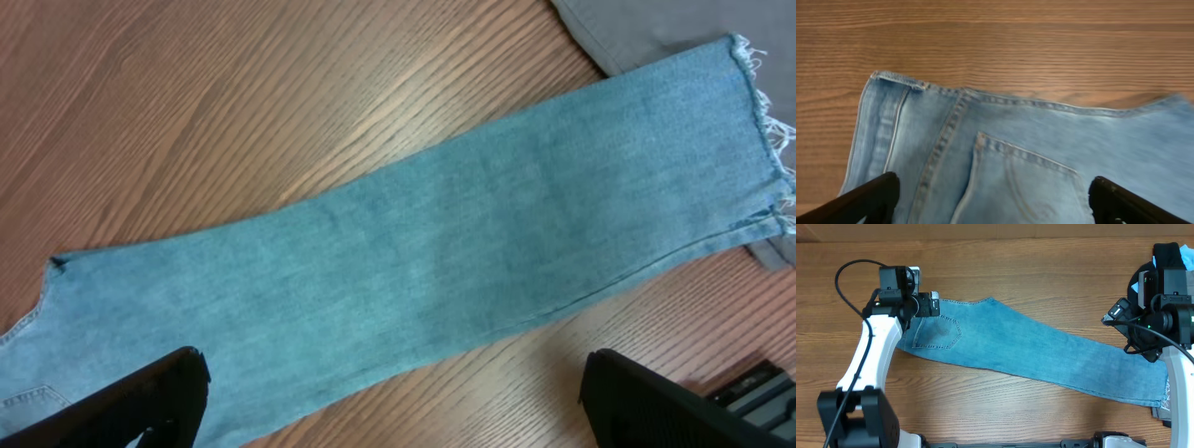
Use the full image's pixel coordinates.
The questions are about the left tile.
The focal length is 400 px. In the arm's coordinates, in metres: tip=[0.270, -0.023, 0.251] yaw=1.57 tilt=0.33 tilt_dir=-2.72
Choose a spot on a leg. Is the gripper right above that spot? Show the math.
Leg: at (434, 249)
Spot straight below the gripper: (438, 225)
Error right in the image ≈ -0.003 m
Error up in the image ≈ -0.022 m
Image right, in the arm's axes = (cos(yaw), sin(yaw)) = (cos(1.57), sin(1.57)) = (0.001, 1.000)
Image up, in the arm's axes = (-sin(yaw), cos(yaw)) = (-1.000, 0.001)
Move = error right × image right + error up × image up = -0.003 × (0.001, 1.000) + (-0.022) × (-1.000, 0.001) = (0.022, -0.003) m
New position = tip + move = (0.270, -0.023) + (0.022, -0.003) = (0.292, -0.026) m
Distance to move = √(0.022² + (-0.003)²) = 0.022 m
Lined up (within 0.02 m)? 0.022 ≥ 0.02, so no
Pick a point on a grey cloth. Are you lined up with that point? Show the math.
Grey cloth: at (622, 30)
Spot straight below the gripper: (438, 225)
Error right in the image ≈ 0.132 m
Error up in the image ≈ 0.149 m
Image right, in the arm's axes = (cos(yaw), sin(yaw)) = (cos(1.57), sin(1.57)) = (0.001, 1.000)
Image up, in the arm's axes = (-sin(yaw), cos(yaw)) = (-1.000, 0.001)
Move = error right × image right + error up × image up = 0.132 × (0.001, 1.000) + 0.149 × (-1.000, 0.001) = (-0.149, 0.132) m
New position = tip + move = (0.270, -0.023) + (-0.149, 0.132) = (0.121, 0.109) m
Distance to move = √((-0.149)² + 0.132²) = 0.199 m
Lined up (within 0.02 m)? 0.199 ≥ 0.02, so no
